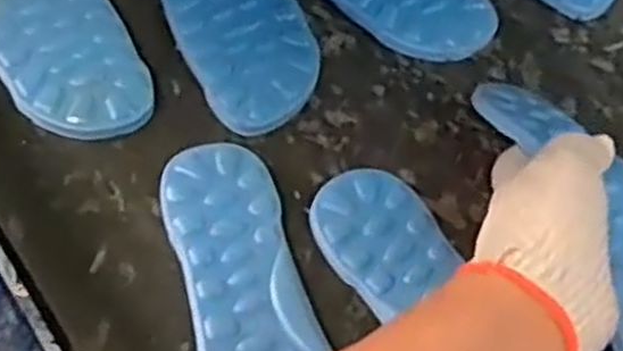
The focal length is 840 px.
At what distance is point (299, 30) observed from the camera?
1.715 ft

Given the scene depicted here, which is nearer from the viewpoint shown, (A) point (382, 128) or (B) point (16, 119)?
(B) point (16, 119)

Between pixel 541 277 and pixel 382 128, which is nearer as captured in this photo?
pixel 541 277

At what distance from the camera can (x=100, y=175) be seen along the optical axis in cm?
45.7

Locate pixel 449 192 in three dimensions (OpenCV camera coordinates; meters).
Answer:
(0.078, 0.010, 0.497)

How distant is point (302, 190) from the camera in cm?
48.1

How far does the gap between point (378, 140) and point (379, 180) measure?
3.4 centimetres

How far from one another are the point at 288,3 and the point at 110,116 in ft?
0.458

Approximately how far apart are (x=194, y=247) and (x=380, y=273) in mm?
99

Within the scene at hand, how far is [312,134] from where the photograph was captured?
0.501 metres

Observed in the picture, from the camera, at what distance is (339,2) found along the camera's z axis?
54.3 centimetres

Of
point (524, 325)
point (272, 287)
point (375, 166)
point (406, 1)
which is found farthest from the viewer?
point (406, 1)

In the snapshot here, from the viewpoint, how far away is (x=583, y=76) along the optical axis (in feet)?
1.820

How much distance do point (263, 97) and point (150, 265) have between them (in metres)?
0.124

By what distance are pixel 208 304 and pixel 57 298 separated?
8.0cm

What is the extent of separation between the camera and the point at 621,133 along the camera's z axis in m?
0.541

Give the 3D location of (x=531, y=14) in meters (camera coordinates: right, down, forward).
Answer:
(0.142, -0.106, 0.574)

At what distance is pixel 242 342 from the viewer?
0.420 meters

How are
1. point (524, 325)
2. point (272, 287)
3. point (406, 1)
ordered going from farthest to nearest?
1. point (406, 1)
2. point (272, 287)
3. point (524, 325)

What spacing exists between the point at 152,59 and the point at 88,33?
0.043 m

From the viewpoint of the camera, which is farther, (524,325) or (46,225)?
(46,225)

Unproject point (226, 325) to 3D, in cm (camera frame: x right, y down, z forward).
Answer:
(-4.3, 7.6, 42.3)

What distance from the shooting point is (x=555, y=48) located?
1.846 ft
